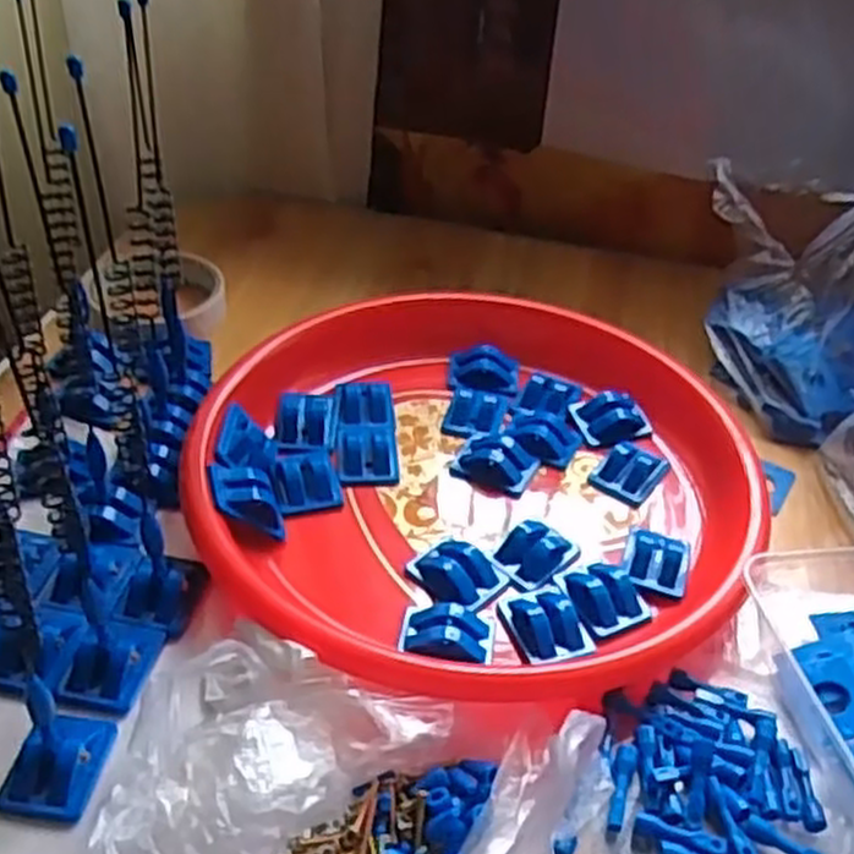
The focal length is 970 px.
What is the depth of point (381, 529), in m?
0.498
